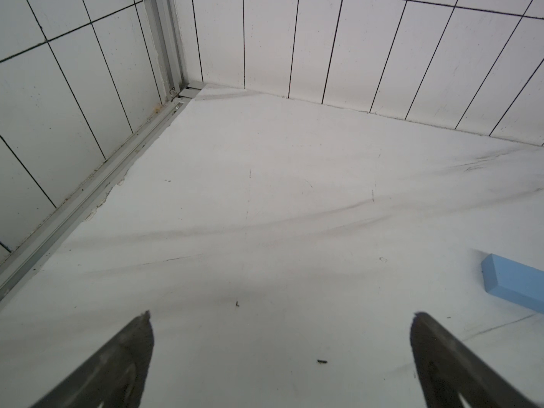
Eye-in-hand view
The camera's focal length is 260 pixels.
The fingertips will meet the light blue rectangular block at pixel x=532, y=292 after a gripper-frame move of 0.200 m right, 0.074 m down and 0.076 m forward.
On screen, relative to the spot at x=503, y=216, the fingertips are lower.
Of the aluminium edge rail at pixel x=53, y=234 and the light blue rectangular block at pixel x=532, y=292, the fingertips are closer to the light blue rectangular block.
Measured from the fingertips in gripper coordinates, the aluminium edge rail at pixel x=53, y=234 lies 0.220 m left, 0.080 m down and 0.148 m forward.
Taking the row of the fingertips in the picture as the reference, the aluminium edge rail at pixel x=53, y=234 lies above it.
